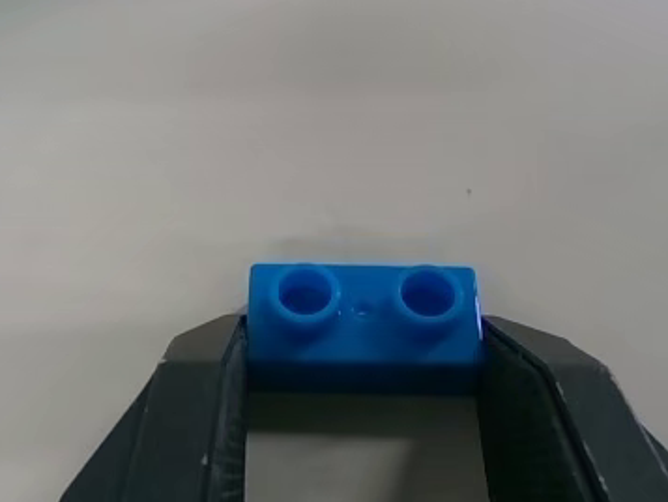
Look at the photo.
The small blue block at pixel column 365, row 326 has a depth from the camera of 0.10 metres.
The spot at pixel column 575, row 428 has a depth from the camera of 0.07 metres.
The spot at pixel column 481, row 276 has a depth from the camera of 0.11 metres.
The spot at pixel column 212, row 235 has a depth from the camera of 0.12 metres.
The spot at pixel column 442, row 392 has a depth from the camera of 0.10 metres.
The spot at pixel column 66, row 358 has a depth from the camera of 0.10 metres.
